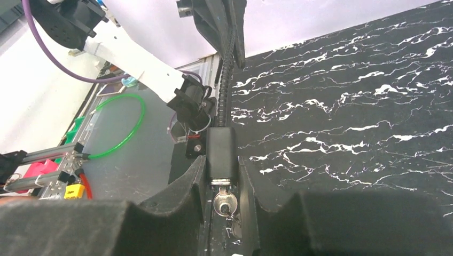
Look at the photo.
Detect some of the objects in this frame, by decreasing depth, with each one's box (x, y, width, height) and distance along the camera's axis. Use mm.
1. smartphone: [97, 82, 29, 15]; 946 mm
2. pink plastic object: [17, 159, 42, 35]; 799 mm
3. yellow connector: [64, 184, 21, 15]; 636 mm

